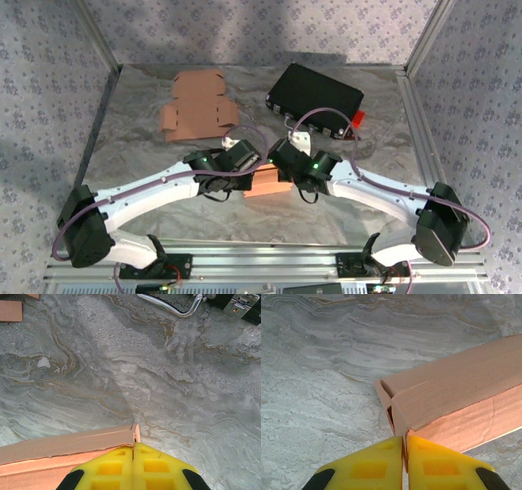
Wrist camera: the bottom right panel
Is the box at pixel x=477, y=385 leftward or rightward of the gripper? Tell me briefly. Pretty sure it's right.
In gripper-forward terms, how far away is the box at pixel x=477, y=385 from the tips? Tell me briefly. 28 millimetres in the pointing direction.
